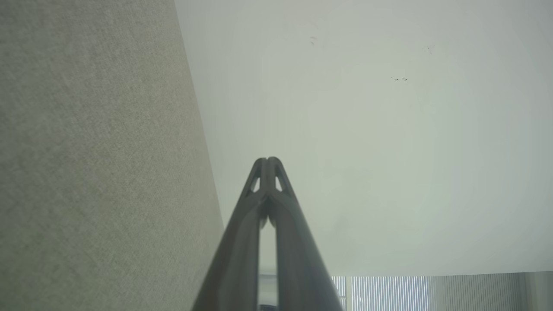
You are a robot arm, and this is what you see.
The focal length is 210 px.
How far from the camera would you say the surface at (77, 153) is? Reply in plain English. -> Measured from the camera, the surface at (77, 153) is 14.6 cm away.
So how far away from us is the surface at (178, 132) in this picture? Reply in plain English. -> From where the picture was taken, the surface at (178, 132) is about 30.1 cm away.
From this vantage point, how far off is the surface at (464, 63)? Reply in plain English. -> Seen from the camera, the surface at (464, 63) lies at a depth of 54.8 cm.
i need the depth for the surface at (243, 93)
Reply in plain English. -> The surface at (243, 93) appears at a camera distance of 60.9 cm.
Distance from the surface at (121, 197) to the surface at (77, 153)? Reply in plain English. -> The distance separating the surface at (77, 153) and the surface at (121, 197) is roughly 5.9 cm.
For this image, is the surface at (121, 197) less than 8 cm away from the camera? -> No
